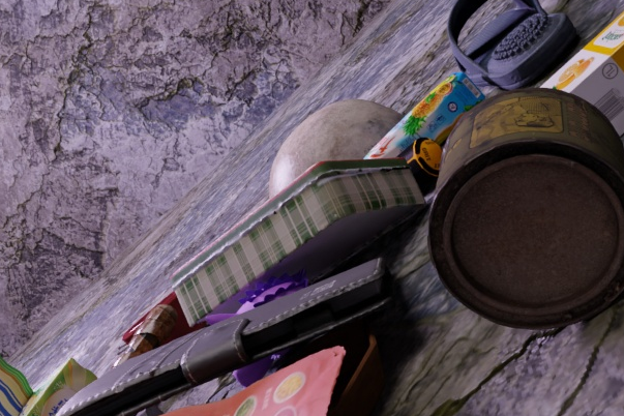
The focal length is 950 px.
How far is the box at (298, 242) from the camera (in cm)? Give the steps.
Edge pixels: (185, 319), (408, 163)
Actual size parallel to the image plane ≈ 22.0 cm
Size in pixels = √((408 - 185)² + (319 - 163)²) = 272 px
Depth = focal length × actual size / size in pixels = 950 × 22.0 / 272 = 76.8 cm
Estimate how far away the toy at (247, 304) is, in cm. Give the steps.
Edge pixels: (301, 273), (242, 386)
Actual size parallel to the image plane ≈ 9.6 cm
Size in pixels = √((301 - 242)² + (386 - 273)²) = 127 px
Depth = focal length × actual size / size in pixels = 950 × 9.6 / 127 = 71.8 cm
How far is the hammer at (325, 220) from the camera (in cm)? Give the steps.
Edge pixels: (185, 315), (439, 142)
Actual size parallel to the image plane ≈ 28.3 cm
Size in pixels = √((439 - 185)² + (315 - 142)²) = 307 px
Depth = focal length × actual size / size in pixels = 950 × 28.3 / 307 = 87.6 cm
